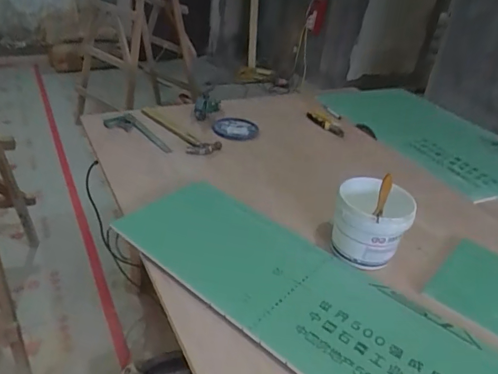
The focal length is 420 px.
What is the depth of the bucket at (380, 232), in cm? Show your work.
Endpoints: (372, 177), (372, 270)
Actual size: about 20.7 cm
Apparent size = 270 - 177 = 93 px
Distance = focal length * actual size / apparent size = 420 * 20.7 / 93 = 93.5 cm
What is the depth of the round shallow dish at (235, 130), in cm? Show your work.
Endpoints: (211, 126), (258, 131)
Actual size: about 16.8 cm
Apparent size = sqrt((258 - 211)^2 + (131 - 126)^2) = 47 px
Distance = focal length * actual size / apparent size = 420 * 16.8 / 47 = 150.1 cm
